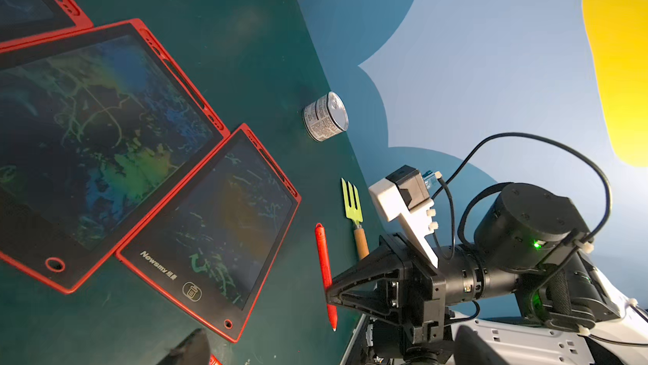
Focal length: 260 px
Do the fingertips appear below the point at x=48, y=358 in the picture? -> no
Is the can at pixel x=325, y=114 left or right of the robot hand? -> left
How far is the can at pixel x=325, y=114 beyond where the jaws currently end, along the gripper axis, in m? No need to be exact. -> roughly 0.41 m
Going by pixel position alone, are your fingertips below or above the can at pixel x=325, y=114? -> below
